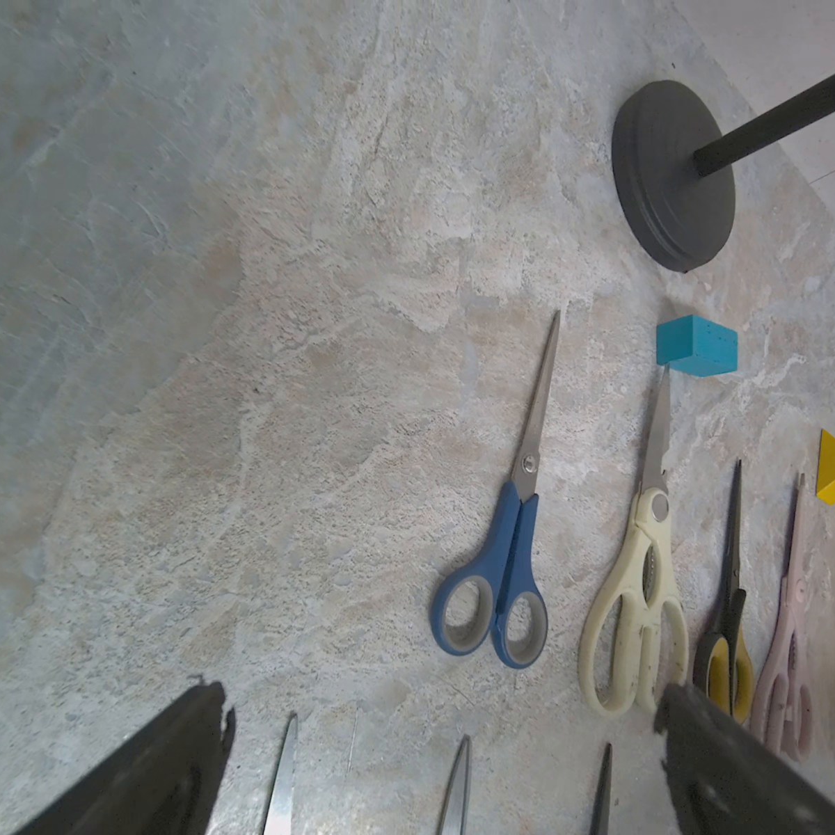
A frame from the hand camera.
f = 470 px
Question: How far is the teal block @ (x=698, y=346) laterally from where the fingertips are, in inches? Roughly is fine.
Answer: 6 in right

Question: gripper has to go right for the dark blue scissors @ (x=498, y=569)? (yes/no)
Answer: yes

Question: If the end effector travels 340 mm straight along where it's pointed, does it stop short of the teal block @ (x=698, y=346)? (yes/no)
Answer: no

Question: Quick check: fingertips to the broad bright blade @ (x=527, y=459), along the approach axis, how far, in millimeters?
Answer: 142 mm

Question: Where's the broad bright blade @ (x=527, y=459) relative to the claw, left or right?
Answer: right

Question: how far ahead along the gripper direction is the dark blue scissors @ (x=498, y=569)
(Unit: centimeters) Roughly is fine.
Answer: 10 cm

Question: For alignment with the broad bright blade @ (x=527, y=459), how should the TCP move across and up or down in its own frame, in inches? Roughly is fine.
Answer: 2 in right, then 1 in down

